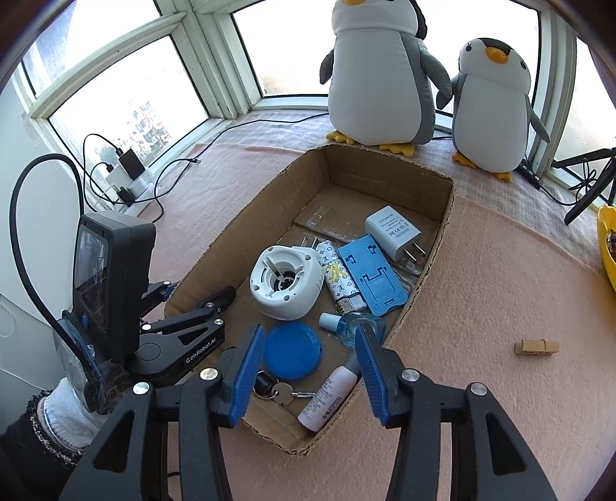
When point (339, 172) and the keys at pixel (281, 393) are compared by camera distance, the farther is point (339, 172).
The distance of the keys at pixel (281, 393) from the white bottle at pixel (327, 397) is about five centimetres.
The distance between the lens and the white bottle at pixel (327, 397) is fifteen centimetres.
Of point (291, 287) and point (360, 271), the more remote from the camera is point (360, 271).
